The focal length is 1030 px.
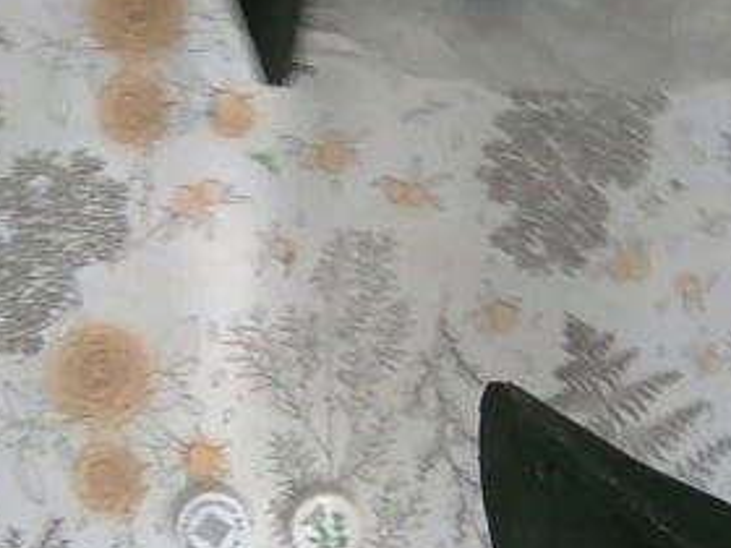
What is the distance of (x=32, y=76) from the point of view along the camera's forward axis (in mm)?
394

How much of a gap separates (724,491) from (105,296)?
0.268m

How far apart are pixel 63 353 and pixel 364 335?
4.74 inches

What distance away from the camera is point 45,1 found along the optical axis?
1.297ft

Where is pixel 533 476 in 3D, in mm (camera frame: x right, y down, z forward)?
(20, 24, 127)

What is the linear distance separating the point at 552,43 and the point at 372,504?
28.4cm

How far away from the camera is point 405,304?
42.1cm

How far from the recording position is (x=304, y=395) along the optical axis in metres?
0.413

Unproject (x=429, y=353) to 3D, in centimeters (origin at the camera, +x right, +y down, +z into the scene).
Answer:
(2.5, 3.2, 42.3)

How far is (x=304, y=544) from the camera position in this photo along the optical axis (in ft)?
1.320

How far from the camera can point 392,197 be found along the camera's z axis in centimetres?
42.1

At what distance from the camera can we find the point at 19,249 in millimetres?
392

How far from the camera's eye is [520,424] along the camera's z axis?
0.132 m

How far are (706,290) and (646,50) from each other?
30.7 centimetres

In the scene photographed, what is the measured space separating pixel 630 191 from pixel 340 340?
0.135 metres

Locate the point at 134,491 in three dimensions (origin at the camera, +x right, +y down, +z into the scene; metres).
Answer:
(-0.092, 0.087, 0.400)

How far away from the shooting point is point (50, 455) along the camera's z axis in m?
0.394
